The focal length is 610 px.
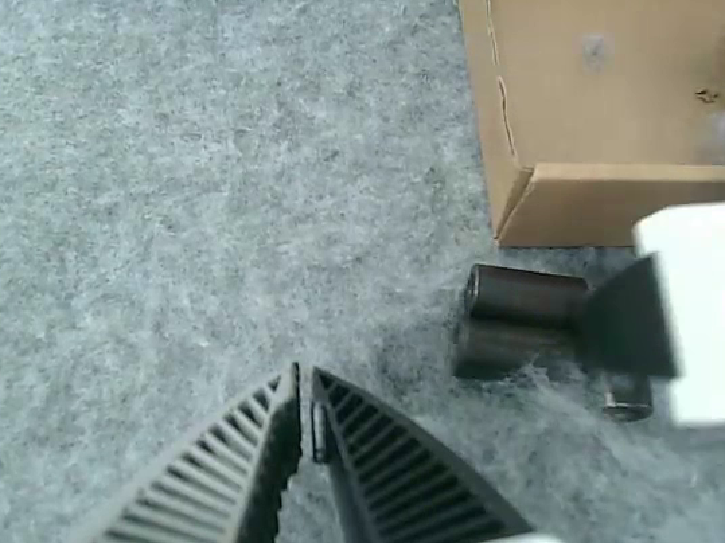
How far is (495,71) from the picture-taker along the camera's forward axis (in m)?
0.191

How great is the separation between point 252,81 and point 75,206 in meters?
0.072

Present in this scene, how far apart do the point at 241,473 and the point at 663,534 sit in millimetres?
118

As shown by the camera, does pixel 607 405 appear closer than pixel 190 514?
No

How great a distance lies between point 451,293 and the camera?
181mm

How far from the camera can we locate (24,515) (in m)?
0.157

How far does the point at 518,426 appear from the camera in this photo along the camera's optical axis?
0.540 ft

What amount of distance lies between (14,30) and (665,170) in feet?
0.741

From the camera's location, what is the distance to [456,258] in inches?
7.33

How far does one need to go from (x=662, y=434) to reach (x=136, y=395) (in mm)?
145

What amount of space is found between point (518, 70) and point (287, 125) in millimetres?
85

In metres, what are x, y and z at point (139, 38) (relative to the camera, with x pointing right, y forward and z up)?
(-0.081, 0.224, 0.084)

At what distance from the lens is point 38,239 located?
0.626 ft

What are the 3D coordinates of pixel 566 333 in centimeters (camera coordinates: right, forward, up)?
(5.4, 16.0, -1.7)

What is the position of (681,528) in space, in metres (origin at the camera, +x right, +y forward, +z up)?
(0.082, 0.153, -0.066)

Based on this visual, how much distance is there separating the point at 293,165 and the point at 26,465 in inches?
4.60

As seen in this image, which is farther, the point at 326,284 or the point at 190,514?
the point at 326,284

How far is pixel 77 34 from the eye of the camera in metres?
0.226

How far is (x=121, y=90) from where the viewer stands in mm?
214

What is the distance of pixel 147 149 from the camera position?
0.204 metres
